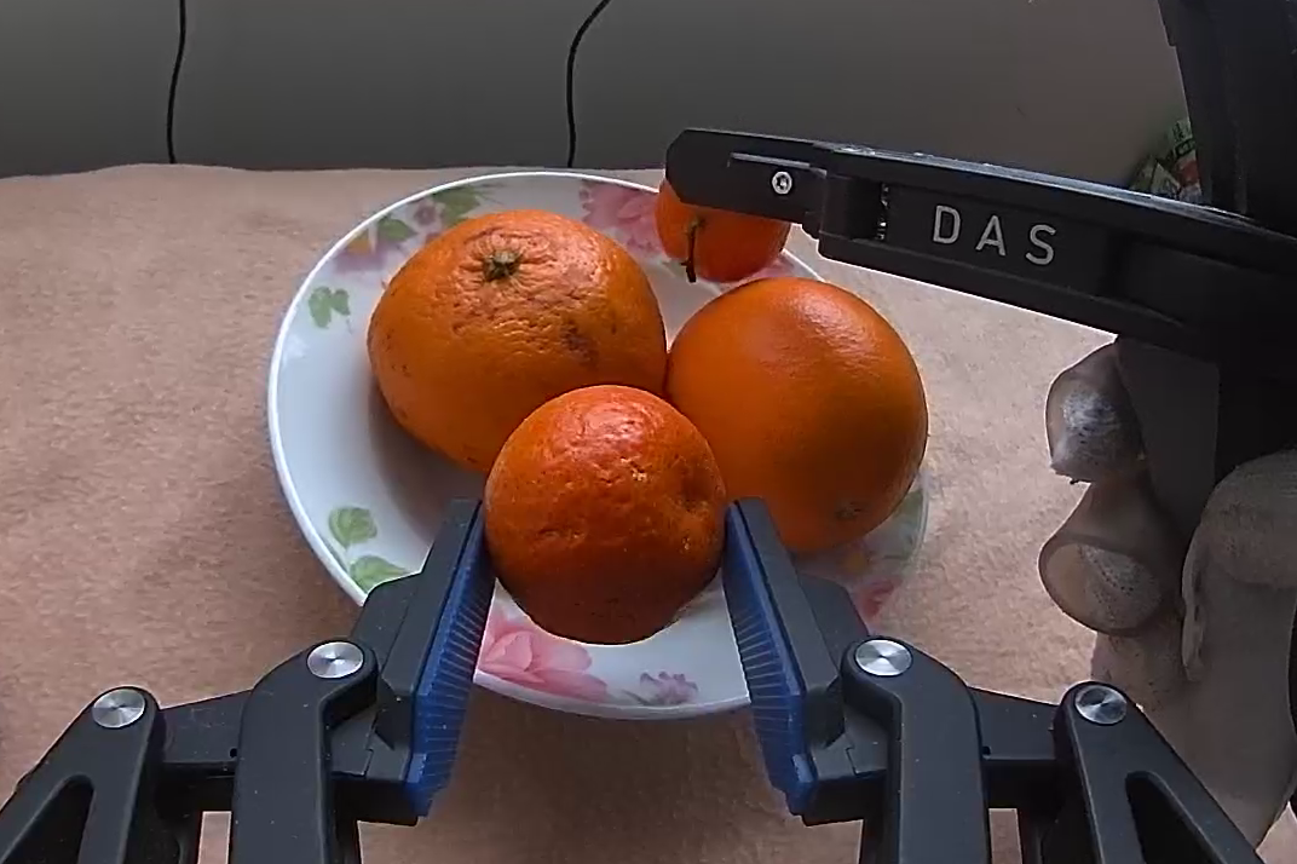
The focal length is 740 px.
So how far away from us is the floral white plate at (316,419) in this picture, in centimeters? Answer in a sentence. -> The camera sees the floral white plate at (316,419) at a depth of 16.7 cm.
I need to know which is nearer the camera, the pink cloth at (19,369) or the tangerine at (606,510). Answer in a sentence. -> Of the pink cloth at (19,369) and the tangerine at (606,510), the one in front from the camera's view is the tangerine.
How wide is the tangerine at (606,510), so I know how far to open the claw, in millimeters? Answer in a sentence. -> The physical width of the tangerine at (606,510) comes out to 37 mm.
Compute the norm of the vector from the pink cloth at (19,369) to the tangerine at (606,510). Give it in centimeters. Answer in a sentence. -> distance from the pink cloth at (19,369) to the tangerine at (606,510) is roughly 19.5 cm
